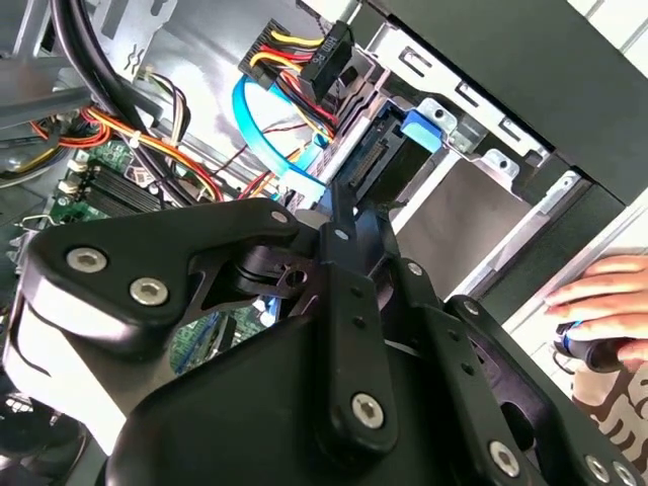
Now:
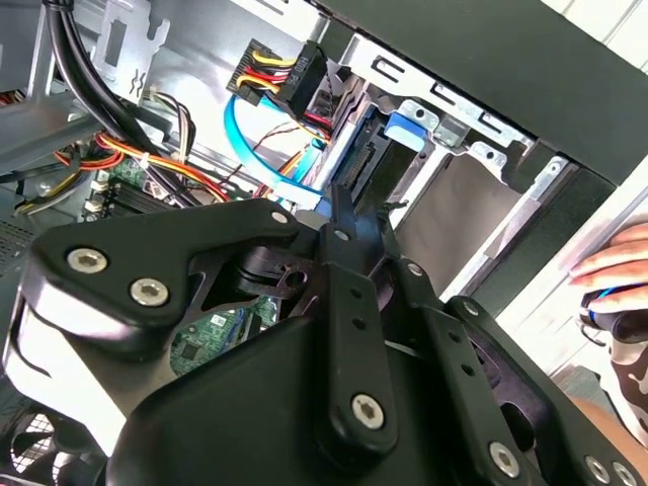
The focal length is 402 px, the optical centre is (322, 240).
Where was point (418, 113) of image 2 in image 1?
[437, 113]
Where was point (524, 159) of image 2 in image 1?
[538, 171]
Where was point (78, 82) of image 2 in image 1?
[73, 46]
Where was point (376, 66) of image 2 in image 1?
[403, 57]
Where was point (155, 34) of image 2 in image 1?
[159, 10]
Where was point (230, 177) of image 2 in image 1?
[218, 172]
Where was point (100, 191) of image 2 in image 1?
[78, 172]
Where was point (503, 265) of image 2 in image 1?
[505, 279]
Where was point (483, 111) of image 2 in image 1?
[504, 116]
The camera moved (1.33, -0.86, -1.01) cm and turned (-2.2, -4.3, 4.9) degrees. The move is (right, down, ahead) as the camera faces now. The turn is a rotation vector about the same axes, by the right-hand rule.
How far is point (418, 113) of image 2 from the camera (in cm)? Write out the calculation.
Match in image 1: (437, 113)
Lens distortion: small
With the camera's turn undone = (437, 113) rotated by (2.2, 4.3, -4.9) degrees = (460, 81)
Parallax in x = 460 - 418 = 42 px
Pixels from centre = 460 - 322 = 138 px
Depth = (focal length × move right - pixels from centre × move ahead) / parallax = (402 × 1.33 - 138 × (-1.01)) / 42 = (534.66 - (-139.38)) / 42 = 674.04 / 42 = 16.0 cm
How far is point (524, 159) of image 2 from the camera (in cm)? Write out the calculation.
Match in image 1: (538, 171)
Lens distortion: small
With the camera's turn undone = (538, 171) rotated by (2.2, 4.3, -4.9) degrees = (573, 131)
Parallax in x = 573 - 524 = 49 px
Pixels from centre = 573 - 322 = 251 px
Depth = (focal length × move right - pixels from centre × move ahead) / parallax = (402 × 1.33 - 251 × (-1.01)) / 49 = (534.66 - (-253.51)) / 49 = 788.17 / 49 = 16.1 cm
